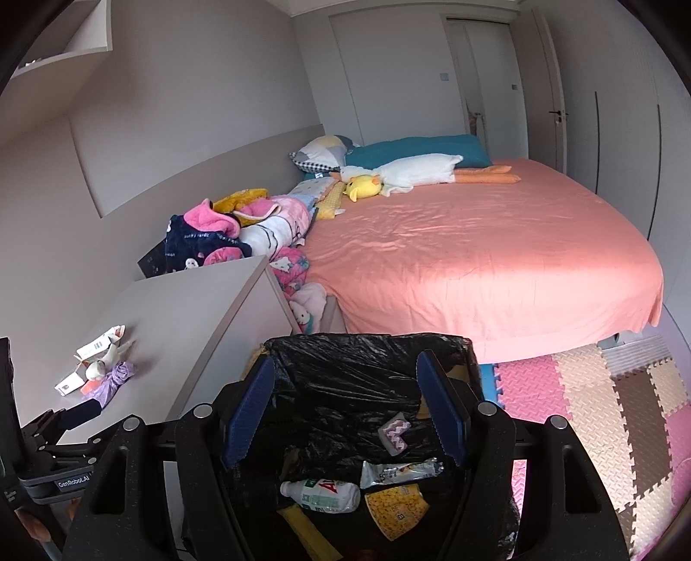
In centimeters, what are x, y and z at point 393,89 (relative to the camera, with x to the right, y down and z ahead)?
(50.5, -212.1, 217.8)

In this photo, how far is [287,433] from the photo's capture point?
39.6 centimetres

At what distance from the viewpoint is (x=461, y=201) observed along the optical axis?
114.6 cm

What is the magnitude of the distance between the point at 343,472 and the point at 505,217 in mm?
1071

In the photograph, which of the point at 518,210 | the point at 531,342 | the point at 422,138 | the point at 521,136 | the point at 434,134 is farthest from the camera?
the point at 521,136

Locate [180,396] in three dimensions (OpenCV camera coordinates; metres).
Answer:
(-0.191, 0.123, 0.246)

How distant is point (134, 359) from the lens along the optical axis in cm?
31.0

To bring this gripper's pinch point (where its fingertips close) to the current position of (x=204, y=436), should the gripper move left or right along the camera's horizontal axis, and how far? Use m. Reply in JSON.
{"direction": "left", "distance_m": 0.043}

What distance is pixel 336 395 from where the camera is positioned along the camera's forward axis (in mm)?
428

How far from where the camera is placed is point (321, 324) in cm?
75.7

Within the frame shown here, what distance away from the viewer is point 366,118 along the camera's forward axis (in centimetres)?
241.1

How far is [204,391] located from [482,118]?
438.7cm

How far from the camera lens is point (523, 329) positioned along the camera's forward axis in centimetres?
77.9

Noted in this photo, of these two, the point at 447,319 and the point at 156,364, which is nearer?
the point at 156,364

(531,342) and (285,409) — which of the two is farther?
(531,342)

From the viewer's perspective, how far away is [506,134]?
293.0cm

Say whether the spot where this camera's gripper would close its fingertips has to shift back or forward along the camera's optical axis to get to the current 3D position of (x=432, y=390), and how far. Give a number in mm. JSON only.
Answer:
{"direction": "back", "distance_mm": 37}

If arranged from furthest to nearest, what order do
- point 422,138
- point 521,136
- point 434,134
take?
1. point 521,136
2. point 434,134
3. point 422,138

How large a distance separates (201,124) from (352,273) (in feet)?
3.040

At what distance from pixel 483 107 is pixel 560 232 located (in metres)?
3.422

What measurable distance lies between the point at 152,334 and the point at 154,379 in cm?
12.0

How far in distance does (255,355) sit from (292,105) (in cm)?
217.8

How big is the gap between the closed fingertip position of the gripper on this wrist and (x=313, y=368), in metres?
0.304

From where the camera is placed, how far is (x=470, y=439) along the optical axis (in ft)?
0.212

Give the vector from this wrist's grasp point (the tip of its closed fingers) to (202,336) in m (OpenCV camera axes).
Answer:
(-0.195, 0.026, 0.189)

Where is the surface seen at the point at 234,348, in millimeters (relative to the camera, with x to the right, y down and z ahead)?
(-163, 85, 361)

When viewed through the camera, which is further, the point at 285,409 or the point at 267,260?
the point at 267,260
